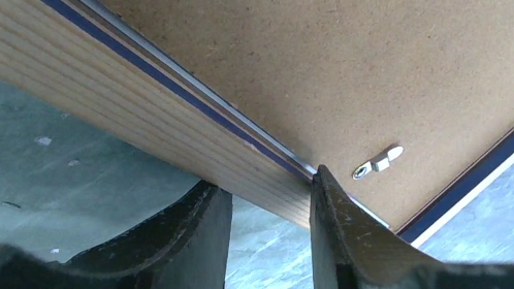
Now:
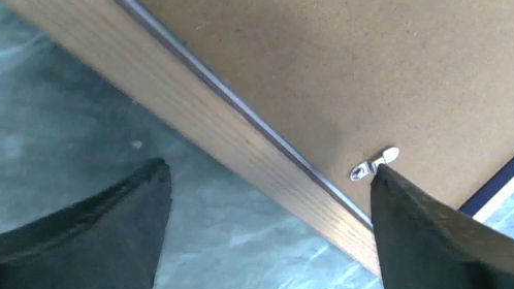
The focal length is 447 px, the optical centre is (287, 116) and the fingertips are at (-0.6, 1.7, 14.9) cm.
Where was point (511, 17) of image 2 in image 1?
out of view
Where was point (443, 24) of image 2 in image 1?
[465, 25]
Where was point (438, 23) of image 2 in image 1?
[460, 24]
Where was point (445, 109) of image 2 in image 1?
[451, 104]
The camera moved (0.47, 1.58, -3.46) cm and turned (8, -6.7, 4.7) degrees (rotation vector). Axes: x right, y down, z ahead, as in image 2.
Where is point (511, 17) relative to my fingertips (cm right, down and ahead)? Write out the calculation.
In image 1: out of view, so can't triangulate
Depth ≈ 18.5 cm
Right of the camera = (x - centre x) · depth / focal length = (511 - 287) · 18.5 / 447 = 9.3 cm
Down from the camera = (y - centre y) · depth / focal length = (17 - 116) · 18.5 / 447 = -4.1 cm
Offset = (right, down, depth) - fingertips = (9.3, -4.1, 18.5) - (-0.6, 1.7, 14.9) = (9.9, -5.8, 3.6) cm
Between the fingers? no
